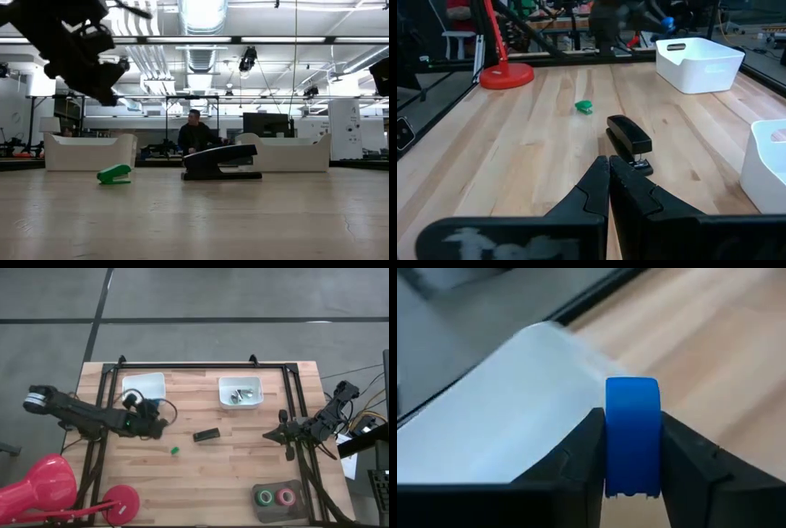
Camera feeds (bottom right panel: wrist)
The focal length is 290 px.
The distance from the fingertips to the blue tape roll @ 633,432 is 2 centimeters.
